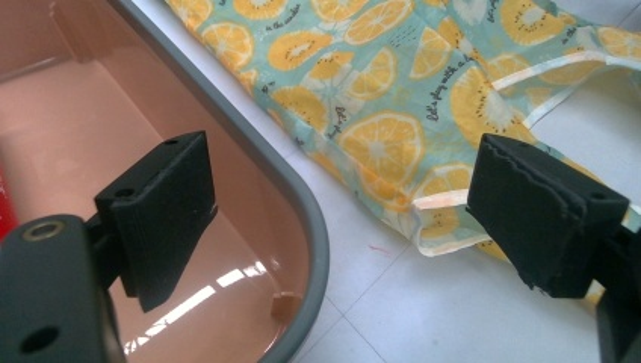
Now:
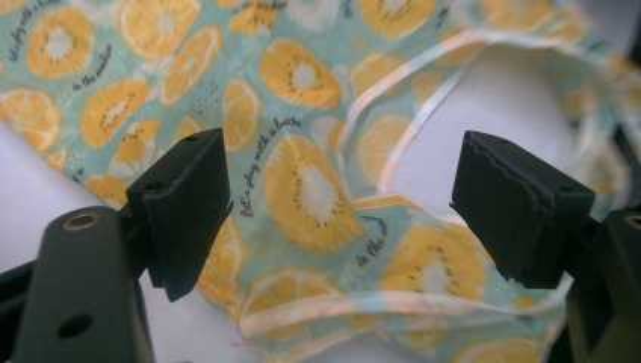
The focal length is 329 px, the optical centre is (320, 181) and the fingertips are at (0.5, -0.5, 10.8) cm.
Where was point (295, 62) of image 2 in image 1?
[459, 35]
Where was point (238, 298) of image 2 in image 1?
[404, 189]
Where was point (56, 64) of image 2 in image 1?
[256, 9]
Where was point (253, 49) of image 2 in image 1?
[434, 15]
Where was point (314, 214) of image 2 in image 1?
[494, 122]
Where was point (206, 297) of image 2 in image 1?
[368, 190]
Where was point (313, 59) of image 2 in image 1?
[468, 40]
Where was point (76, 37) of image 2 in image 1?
out of view
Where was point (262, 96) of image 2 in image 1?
[448, 42]
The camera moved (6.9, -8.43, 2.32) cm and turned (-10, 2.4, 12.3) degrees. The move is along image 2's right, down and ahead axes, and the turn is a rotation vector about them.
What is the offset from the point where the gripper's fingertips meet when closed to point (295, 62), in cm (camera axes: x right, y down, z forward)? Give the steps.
Match in image 1: (459, 35)
Lens distortion: small
With the camera's turn undone = (459, 35) rotated by (10, -2.4, -12.3) degrees = (413, -66)
Shift in y = -66 - 62 = -128 px
Pixels from centre = -66 - 181 = -247 px
Depth = (focal length × move down - pixels from centre × move ahead) / shift = (329 × (-8.43) - (-247) × 2.32) / (-128) = (-2773.47 - (-573.04)) / (-128) = -2200.43 / (-128) = 17.2 cm
Right of the camera = (x - centre x) × depth / focal length = (295 - 320) × 17.2 / 329 = -1.3 cm
Down from the camera = (y - centre y) × depth / focal length = (62 - 181) × 17.2 / 329 = -6.2 cm
From the fingertips = (right, down, depth) - fingertips = (-1.3, -6.2, 17.2) - (0.5, -0.5, 10.8) = (-1.8, -5.7, 6.4) cm
Would the fingertips close on that exact spot? no
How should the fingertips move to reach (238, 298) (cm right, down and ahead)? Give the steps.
Match in image 1: (404, 189)
Lens distortion: small
With the camera's turn undone = (404, 189) rotated by (10, -2.4, -12.3) degrees = (384, 115)
Shift in y = 115 - 298 = -183 px
Pixels from centre = 115 - 181 = -66 px
Depth = (focal length × move down - pixels from centre × move ahead) / shift = (329 × (-8.43) - (-66) × 2.32) / (-183) = (-2773.47 - (-153.12)) / (-183) = -2620.35 / (-183) = 14.3 cm
Right of the camera = (x - centre x) × depth / focal length = (238 - 320) × 14.3 / 329 = -3.6 cm
Down from the camera = (y - centre y) × depth / focal length = (298 - 181) × 14.3 / 329 = 5.1 cm
From the fingertips = (right, down, depth) - fingertips = (-3.6, 5.1, 14.3) - (0.5, -0.5, 10.8) = (-4.1, 5.6, 3.5) cm
Would the fingertips close on that exact spot? no
